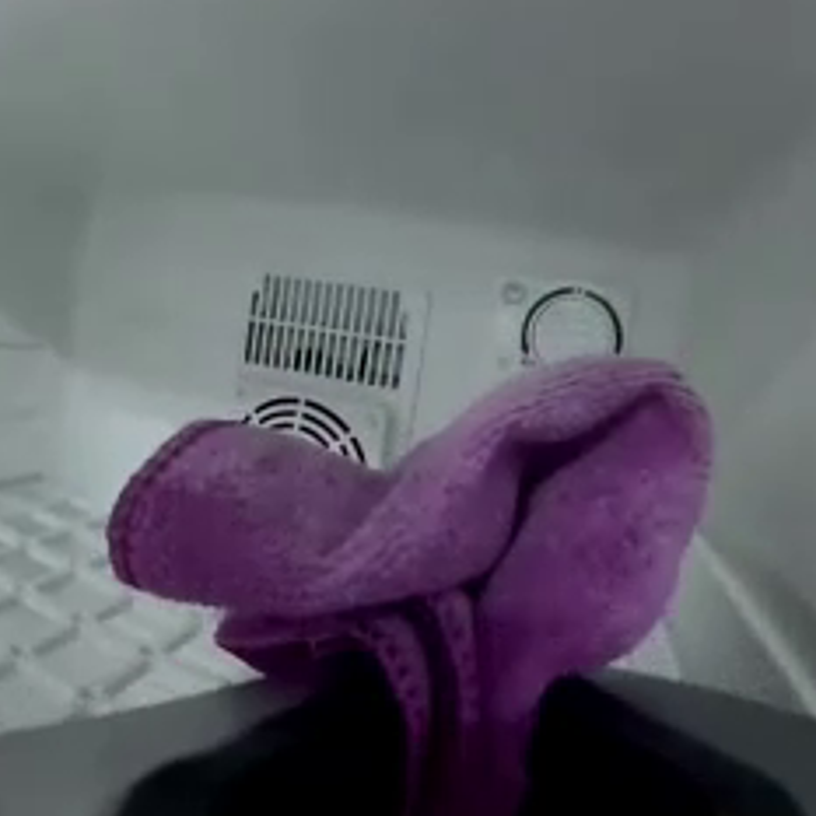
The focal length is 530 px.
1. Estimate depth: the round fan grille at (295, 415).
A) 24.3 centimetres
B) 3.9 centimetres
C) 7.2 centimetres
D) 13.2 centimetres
A
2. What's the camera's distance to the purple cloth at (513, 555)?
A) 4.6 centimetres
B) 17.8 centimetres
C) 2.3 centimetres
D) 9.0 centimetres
D
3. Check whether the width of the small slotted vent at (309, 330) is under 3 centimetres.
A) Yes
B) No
B
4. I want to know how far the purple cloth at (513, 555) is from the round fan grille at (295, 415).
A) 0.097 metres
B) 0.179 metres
B
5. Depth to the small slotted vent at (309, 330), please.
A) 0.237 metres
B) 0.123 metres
A
